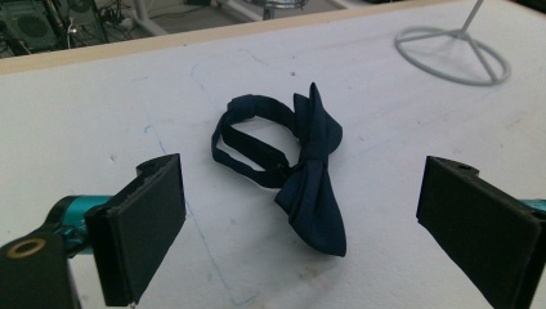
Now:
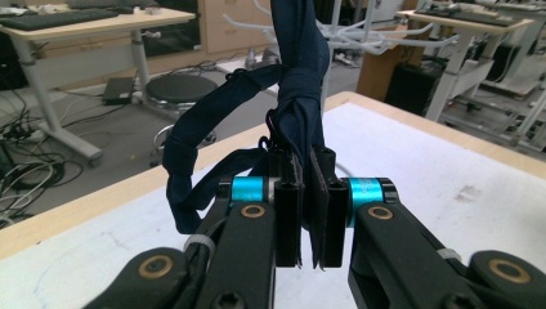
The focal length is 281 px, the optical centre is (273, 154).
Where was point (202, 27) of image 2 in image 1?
out of view
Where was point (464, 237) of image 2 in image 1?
out of view
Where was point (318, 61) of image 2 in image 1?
moved
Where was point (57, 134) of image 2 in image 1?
[144, 23]
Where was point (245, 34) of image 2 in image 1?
out of view
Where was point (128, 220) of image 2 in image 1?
[262, 45]
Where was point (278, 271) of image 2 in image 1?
[422, 110]
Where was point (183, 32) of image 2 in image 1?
out of view
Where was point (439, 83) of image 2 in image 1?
out of view
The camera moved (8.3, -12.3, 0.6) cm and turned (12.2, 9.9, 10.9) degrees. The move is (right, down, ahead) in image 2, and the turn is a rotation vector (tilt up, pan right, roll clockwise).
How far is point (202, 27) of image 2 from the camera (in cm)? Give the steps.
Match in image 1: out of view, so can't triangulate
Estimated depth: about 262.8 cm
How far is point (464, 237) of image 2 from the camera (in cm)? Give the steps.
Match in image 1: out of view, so can't triangulate
Estimated depth: about 33.7 cm
